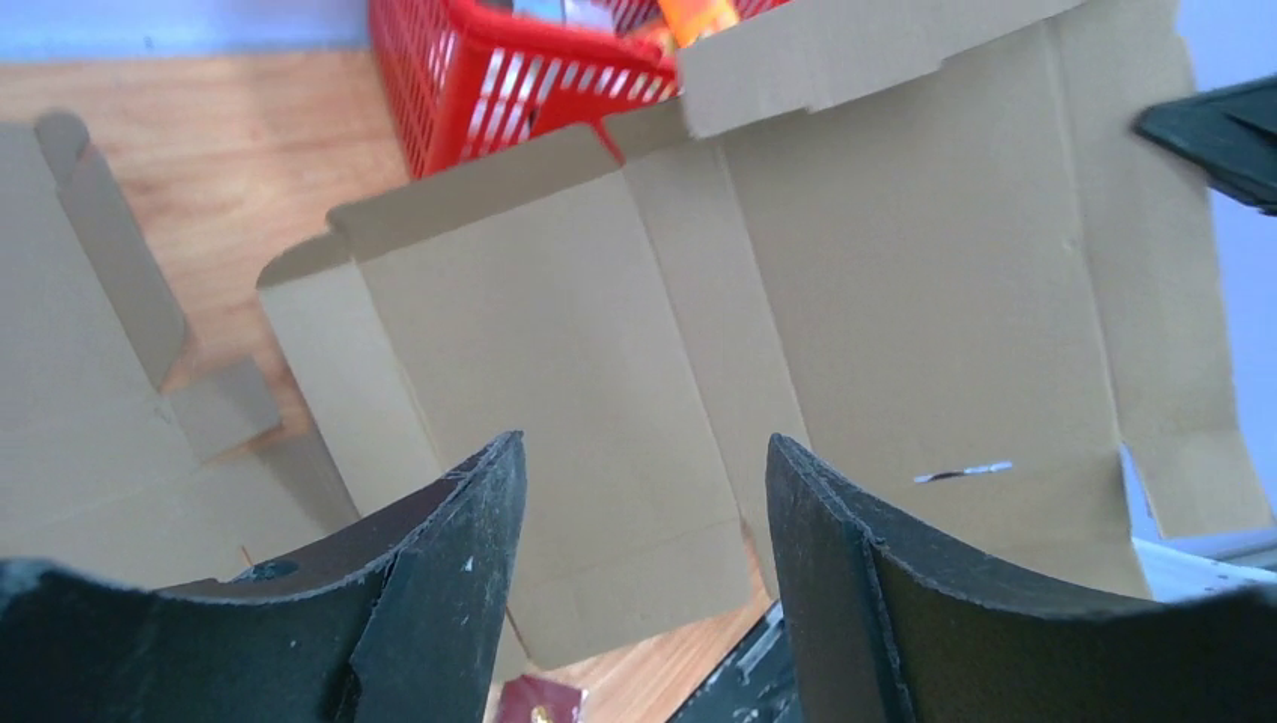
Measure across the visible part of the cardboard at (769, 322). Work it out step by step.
Real size: about 52.9 cm
Endpoints: (299, 378), (1216, 269)
Apparent size = sqrt((1216 - 299)^2 + (378 - 269)^2) = 923 px
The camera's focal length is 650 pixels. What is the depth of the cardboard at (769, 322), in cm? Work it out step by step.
Distance = focal length * real size / apparent size = 650 * 52.9 / 923 = 37.3 cm
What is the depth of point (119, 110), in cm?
52.2
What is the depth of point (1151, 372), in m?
0.374
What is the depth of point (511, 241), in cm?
38.1
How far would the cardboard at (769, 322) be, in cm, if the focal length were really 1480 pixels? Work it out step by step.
Distance = focal length * real size / apparent size = 1480 * 52.9 / 923 = 84.8 cm
